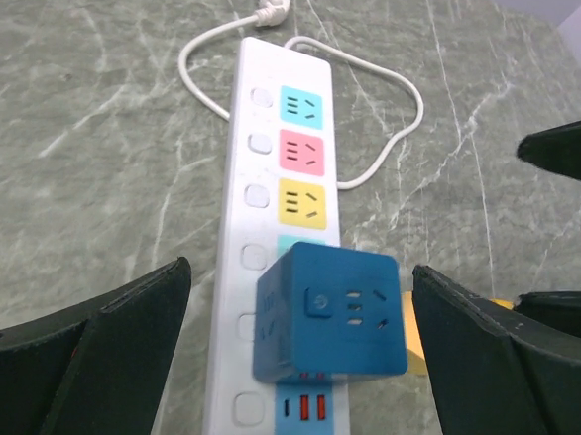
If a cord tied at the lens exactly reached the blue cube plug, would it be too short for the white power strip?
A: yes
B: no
A
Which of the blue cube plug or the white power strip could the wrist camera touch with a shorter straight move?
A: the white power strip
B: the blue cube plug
B
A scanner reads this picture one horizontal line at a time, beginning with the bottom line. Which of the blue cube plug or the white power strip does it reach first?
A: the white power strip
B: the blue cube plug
B
